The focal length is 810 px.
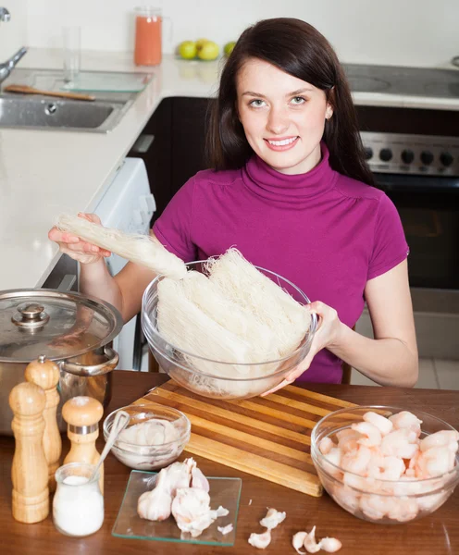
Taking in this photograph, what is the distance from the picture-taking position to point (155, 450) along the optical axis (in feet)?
3.46

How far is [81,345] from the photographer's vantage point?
1081mm

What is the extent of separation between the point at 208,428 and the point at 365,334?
222 centimetres

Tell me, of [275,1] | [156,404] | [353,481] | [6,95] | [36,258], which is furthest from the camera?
[275,1]

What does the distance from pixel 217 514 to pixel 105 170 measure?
1226mm

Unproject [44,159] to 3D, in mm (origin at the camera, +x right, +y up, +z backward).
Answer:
(-482, 308, -2127)

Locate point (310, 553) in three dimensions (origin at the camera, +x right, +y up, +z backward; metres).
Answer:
(0.09, -0.31, -0.93)

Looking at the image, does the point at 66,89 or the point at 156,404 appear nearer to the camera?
the point at 156,404

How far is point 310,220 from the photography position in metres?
1.68

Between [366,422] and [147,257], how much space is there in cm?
39

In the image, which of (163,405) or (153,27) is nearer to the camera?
(163,405)

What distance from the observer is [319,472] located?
100 cm

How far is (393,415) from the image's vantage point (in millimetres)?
1106

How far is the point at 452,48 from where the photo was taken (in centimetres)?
334

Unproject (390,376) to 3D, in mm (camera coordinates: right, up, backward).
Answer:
(309, -190, -1560)

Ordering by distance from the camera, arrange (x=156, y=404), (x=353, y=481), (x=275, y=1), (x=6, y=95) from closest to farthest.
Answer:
(x=353, y=481), (x=156, y=404), (x=6, y=95), (x=275, y=1)

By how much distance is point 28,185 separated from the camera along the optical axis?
6.38 ft

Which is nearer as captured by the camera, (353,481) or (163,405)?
(353,481)

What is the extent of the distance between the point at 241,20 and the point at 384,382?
7.11 feet

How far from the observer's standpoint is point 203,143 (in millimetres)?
2977

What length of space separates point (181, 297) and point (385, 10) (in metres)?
2.47

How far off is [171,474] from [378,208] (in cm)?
86
